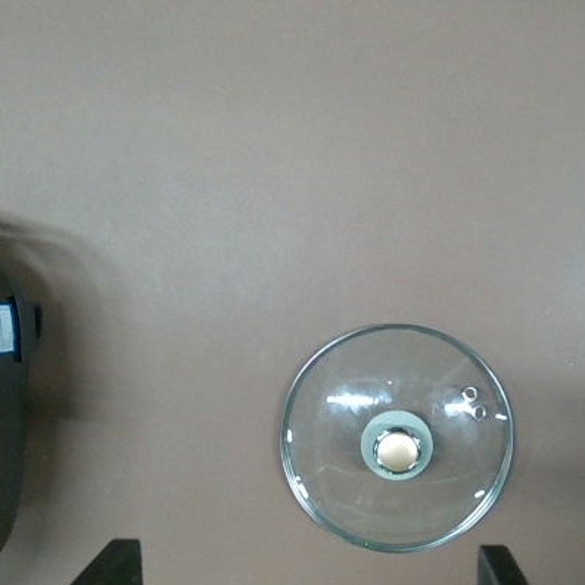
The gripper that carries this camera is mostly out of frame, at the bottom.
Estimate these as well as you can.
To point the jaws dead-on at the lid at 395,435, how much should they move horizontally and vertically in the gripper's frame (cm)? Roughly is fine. 6 centimeters to the right, 4 centimeters down
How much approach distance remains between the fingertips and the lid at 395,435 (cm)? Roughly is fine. 37 centimeters
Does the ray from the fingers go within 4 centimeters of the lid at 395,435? No
